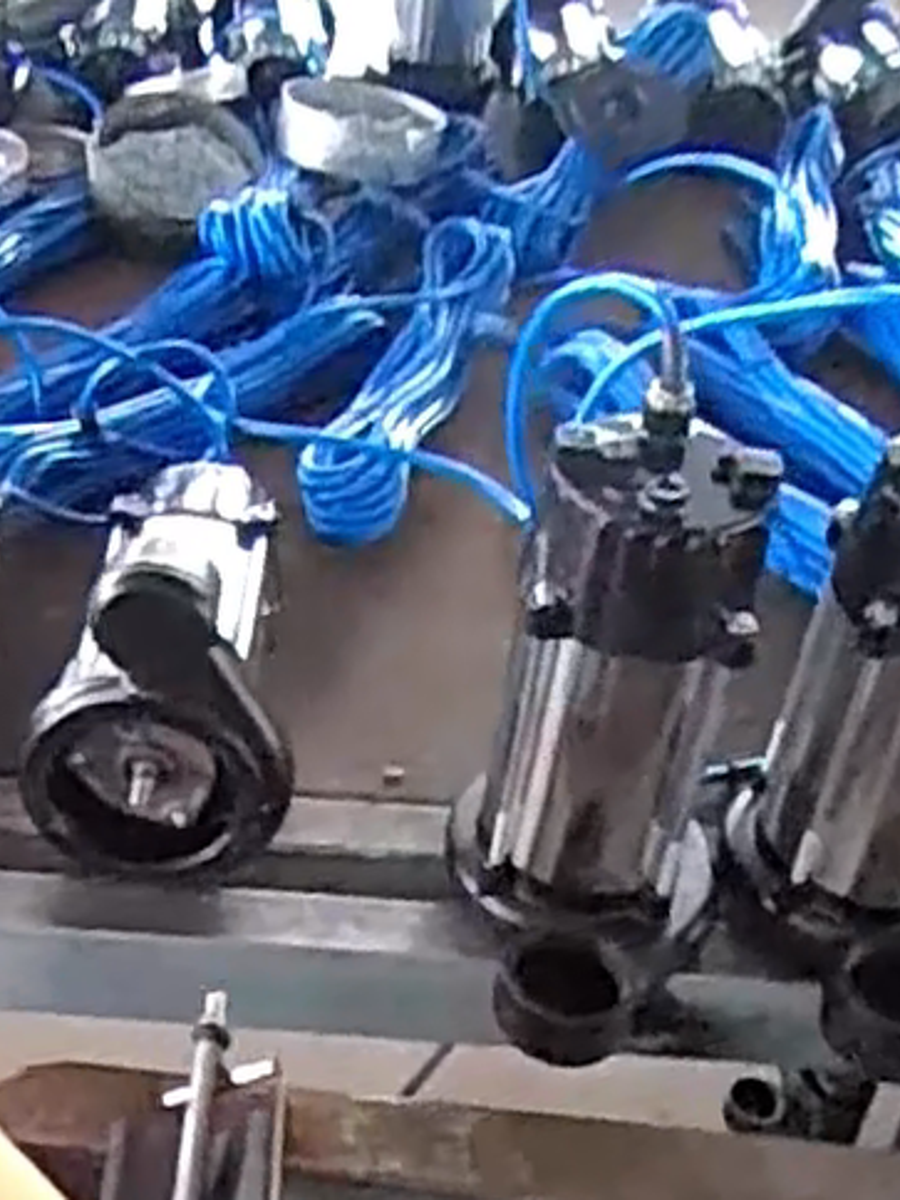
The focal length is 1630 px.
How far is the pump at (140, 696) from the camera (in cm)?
80.7
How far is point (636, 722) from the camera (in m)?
0.619
